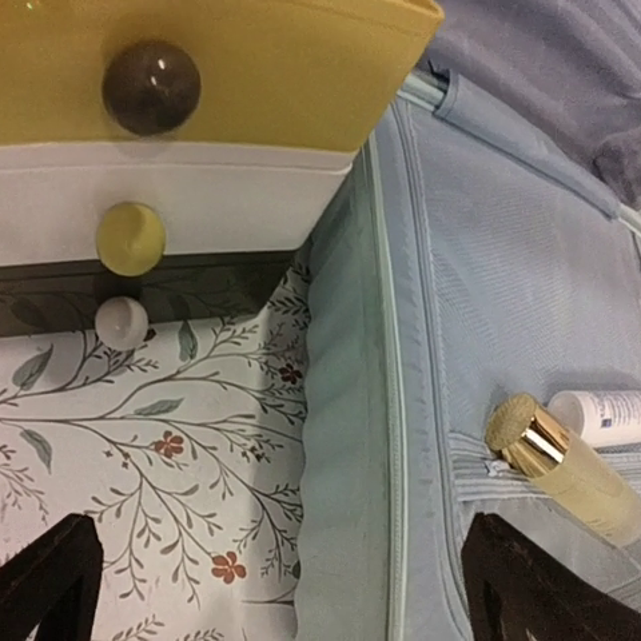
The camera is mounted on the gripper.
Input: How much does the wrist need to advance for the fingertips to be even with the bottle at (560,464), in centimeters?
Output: Around 10.7 centimeters.
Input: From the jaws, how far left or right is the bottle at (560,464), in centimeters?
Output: 16.8 centimeters right.
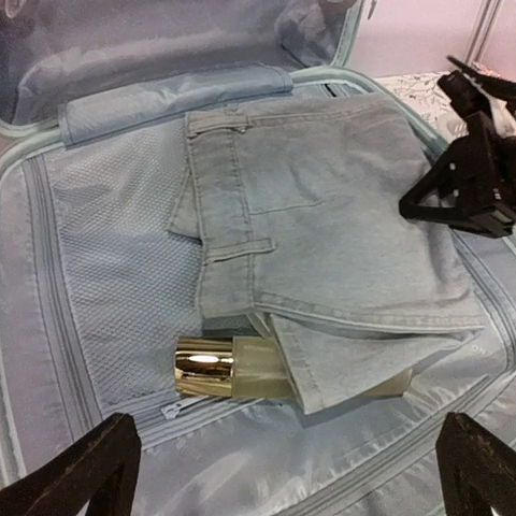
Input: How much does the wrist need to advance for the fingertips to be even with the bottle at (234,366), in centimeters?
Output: Around 11.0 centimeters.
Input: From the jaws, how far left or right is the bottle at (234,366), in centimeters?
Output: 3.5 centimeters left.
